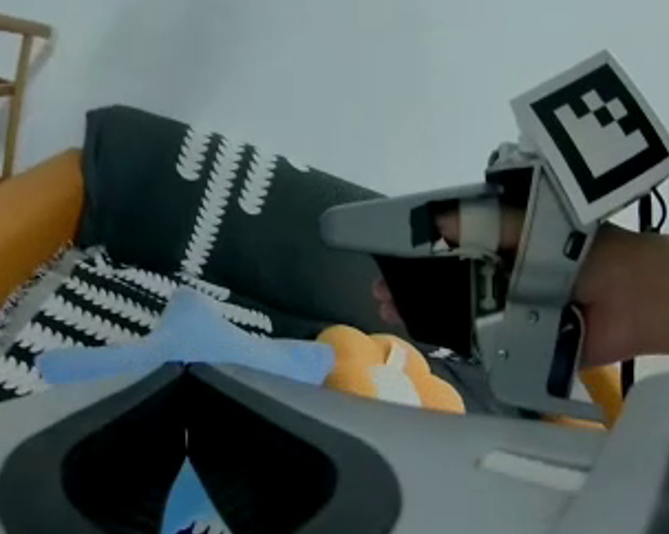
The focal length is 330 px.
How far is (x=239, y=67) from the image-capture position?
0.54 metres

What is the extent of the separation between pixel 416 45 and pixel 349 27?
0.14 metres

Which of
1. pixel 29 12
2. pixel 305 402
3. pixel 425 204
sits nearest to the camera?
pixel 305 402

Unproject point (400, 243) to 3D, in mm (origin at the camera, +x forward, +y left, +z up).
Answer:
(188, -35, 12)

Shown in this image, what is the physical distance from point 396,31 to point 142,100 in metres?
0.52

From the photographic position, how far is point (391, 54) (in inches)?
24.22

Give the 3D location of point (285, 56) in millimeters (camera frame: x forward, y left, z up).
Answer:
(553, 64, 389)

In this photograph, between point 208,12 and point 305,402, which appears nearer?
point 305,402

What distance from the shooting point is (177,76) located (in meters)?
0.51

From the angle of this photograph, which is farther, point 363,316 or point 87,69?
point 363,316

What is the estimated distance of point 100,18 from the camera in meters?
0.40

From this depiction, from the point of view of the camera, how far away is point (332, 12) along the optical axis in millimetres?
540

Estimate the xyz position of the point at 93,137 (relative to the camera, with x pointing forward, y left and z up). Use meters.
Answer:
(0.441, 0.402, 0.222)

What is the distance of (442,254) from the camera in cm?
18.6

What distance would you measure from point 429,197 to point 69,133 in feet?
2.21

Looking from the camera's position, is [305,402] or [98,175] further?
[98,175]

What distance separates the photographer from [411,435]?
0.251 feet

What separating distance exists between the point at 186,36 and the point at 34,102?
0.35 m

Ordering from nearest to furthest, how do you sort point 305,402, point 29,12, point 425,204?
point 305,402, point 425,204, point 29,12

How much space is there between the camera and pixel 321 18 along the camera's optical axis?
0.54m

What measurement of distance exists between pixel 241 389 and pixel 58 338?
411 mm

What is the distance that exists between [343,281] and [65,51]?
72.9 cm

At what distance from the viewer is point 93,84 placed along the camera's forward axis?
0.45m
